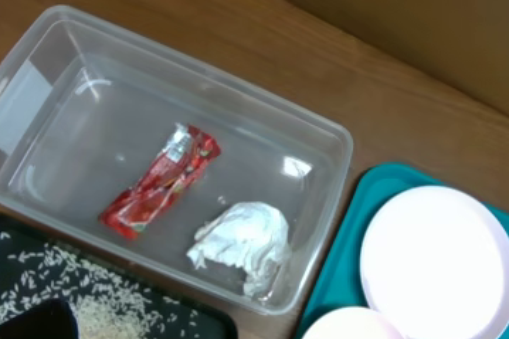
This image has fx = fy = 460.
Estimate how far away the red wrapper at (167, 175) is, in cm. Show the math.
True size ~ 13.1 cm
Edge pixels: (119, 232), (203, 133)
Size in pixels = sqrt((203 - 119)**2 + (232 - 133)**2) = 130 px
Depth = focal length * true size / size in pixels = 460 * 13.1 / 130 = 46.4 cm
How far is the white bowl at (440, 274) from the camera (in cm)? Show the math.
True size ~ 18.9 cm
Edge pixels: (380, 209), (502, 331)
Size in pixels = sqrt((502 - 380)**2 + (331 - 209)**2) = 173 px
Depth = focal length * true size / size in pixels = 460 * 18.9 / 173 = 50.3 cm
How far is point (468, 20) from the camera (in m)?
0.496
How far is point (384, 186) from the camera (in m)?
0.544
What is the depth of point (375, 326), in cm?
47.3
